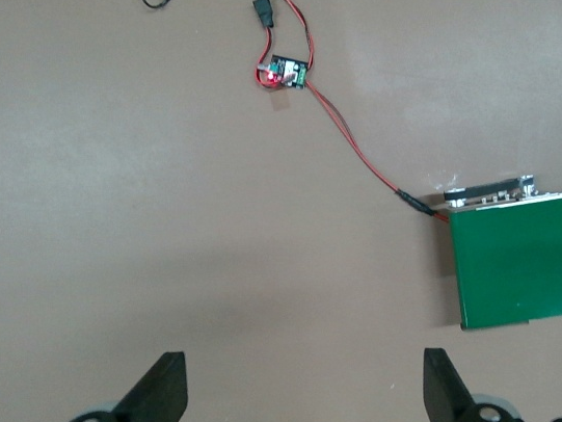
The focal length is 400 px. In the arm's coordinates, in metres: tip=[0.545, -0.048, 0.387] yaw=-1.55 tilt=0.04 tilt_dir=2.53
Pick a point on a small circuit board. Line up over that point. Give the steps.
Small circuit board: at (283, 73)
Spot straight below the gripper: (331, 218)
Offset right in the picture ≈ -0.061 m
Offset up in the picture ≈ 0.194 m
Picture right, in the arm's axes = (cos(yaw), sin(yaw)) = (cos(-1.55), sin(-1.55)) = (0.021, -1.000)
Picture up, in the arm's axes = (-sin(yaw), cos(yaw)) = (1.000, 0.021)
Move = offset right × picture right + offset up × picture up = -0.061 × (0.021, -1.000) + 0.194 × (1.000, 0.021) = (0.193, 0.065) m
Target = tip + move = (0.545, -0.048) + (0.193, 0.065) = (0.738, 0.017) m
Length of the move = √(0.193² + 0.065²) = 0.204 m
Lined up before moving (within 0.02 m)? 0.204 ≥ 0.02, so no
